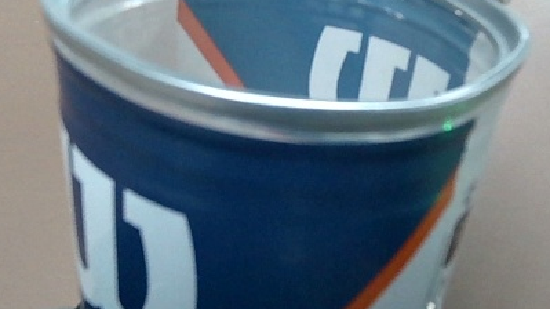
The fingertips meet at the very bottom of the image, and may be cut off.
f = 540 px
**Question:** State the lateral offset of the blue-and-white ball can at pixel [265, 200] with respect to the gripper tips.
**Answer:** Right 0.2 inches.

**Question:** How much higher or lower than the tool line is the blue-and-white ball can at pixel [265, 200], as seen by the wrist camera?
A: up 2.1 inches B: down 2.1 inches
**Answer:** A: up 2.1 inches

